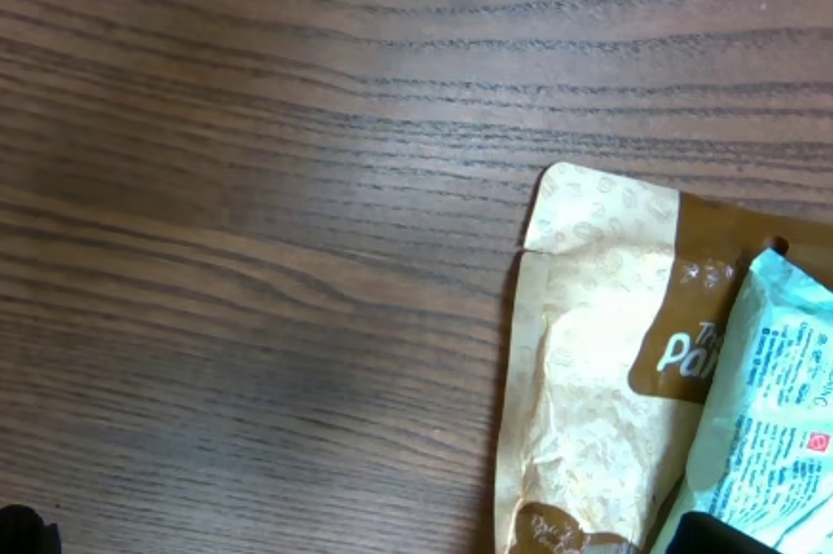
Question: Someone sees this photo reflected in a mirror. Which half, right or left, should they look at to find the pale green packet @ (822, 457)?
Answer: left

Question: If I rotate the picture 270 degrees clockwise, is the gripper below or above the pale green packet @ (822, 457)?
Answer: below

